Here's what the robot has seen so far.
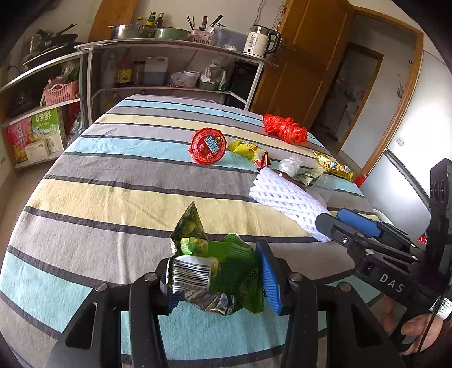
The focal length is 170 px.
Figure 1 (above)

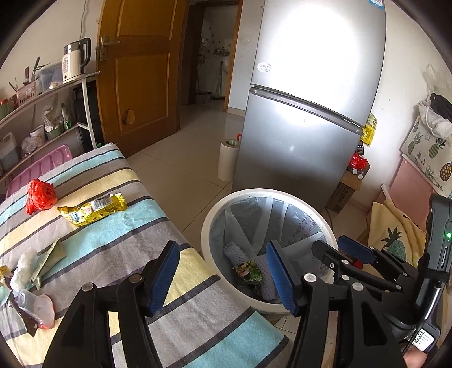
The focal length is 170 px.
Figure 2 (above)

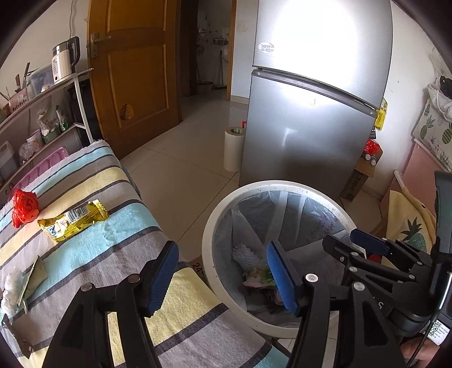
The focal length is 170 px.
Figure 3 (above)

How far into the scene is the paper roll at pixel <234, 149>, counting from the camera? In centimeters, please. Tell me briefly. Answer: I'd say 92.1 cm.
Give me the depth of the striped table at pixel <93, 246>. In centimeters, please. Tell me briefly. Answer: Close to 13.8 cm.
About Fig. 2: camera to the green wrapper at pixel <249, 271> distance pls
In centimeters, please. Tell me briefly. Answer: It's 36.1 cm away.
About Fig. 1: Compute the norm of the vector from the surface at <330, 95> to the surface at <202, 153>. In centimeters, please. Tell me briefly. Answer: My estimate is 343.2 cm.
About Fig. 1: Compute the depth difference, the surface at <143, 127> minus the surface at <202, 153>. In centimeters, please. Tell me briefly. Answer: The surface at <143, 127> is 4.2 cm farther back.
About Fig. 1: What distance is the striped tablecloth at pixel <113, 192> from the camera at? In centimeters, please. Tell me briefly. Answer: Around 14.7 cm.
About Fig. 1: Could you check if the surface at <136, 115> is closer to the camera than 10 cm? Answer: no
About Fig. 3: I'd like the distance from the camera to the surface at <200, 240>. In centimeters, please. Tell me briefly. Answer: 71.7 cm or so.
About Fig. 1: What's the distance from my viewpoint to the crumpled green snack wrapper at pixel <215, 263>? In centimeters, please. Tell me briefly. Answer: Somewhere near 8.1 cm.
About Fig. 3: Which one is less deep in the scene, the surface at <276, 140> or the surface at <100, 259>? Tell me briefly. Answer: Looks like the surface at <100, 259>.
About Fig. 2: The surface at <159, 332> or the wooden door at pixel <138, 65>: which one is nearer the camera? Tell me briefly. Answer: The surface at <159, 332>, by the look of it.
